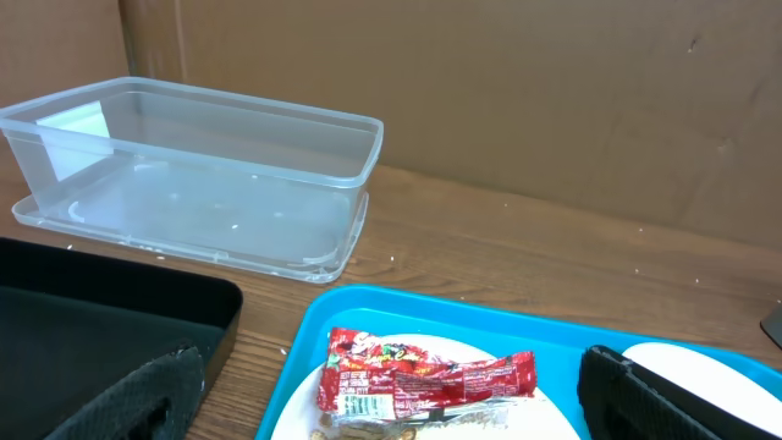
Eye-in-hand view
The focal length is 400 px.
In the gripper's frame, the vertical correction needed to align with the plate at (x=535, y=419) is 15.7 cm down.
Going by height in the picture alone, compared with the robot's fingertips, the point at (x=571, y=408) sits lower.
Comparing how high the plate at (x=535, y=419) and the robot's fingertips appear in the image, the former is lower.
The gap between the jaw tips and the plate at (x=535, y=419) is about 21.0 cm.
